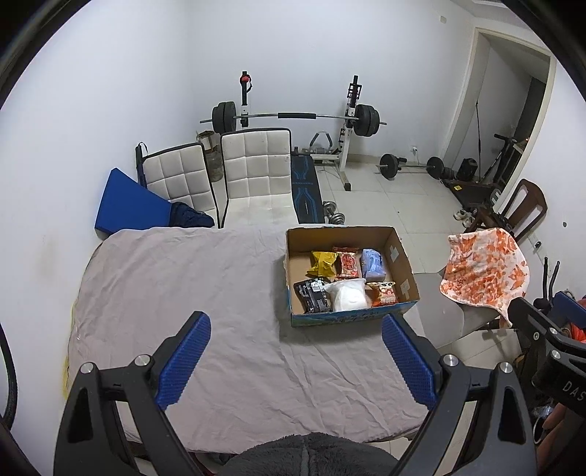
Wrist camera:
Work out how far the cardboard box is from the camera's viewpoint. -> That's 589 mm.
